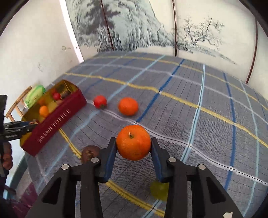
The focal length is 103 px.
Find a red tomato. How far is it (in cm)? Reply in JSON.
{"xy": [99, 101], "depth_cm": 22.4}
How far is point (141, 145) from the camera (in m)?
0.10
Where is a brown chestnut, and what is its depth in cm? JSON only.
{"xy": [89, 153], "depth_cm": 14.1}
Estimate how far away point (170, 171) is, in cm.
6.7
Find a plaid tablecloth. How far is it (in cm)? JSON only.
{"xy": [192, 93], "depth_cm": 23.3}
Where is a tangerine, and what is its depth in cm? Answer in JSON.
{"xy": [133, 145], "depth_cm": 10.1}
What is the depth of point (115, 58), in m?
0.50
